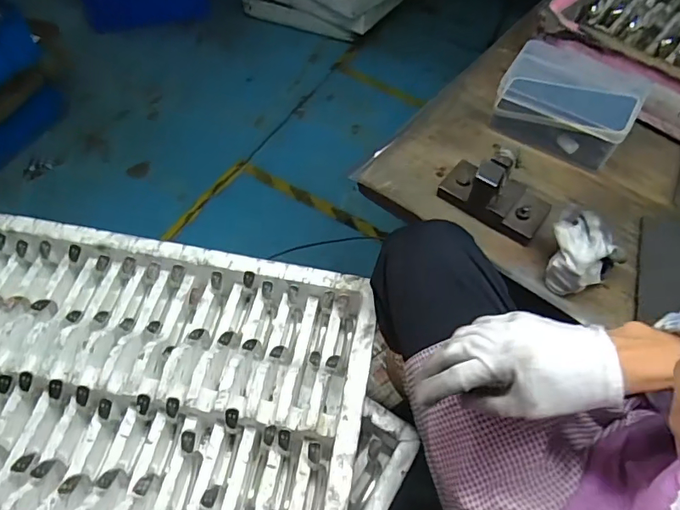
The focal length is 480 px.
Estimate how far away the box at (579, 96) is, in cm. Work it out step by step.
Endpoints: (502, 75), (632, 129)
Physical size ≈ 20.3 cm
Size in the image = √((632 - 502)² + (129 - 75)²) = 141 px
Distance = focal length · physical size / size in the image = 480 · 20.3 / 141 = 69.1 cm
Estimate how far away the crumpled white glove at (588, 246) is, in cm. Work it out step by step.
Endpoints: (576, 207), (576, 294)
Physical size ≈ 10.0 cm
Size in the image = 294 - 207 = 87 px
Distance = focal length · physical size / size in the image = 480 · 10.0 / 87 = 55.2 cm
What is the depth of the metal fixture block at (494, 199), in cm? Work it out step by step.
Endpoints: (455, 165), (545, 219)
Physical size ≈ 13.2 cm
Size in the image = √((545 - 455)² + (219 - 165)²) = 105 px
Distance = focal length · physical size / size in the image = 480 · 13.2 / 105 = 60.3 cm
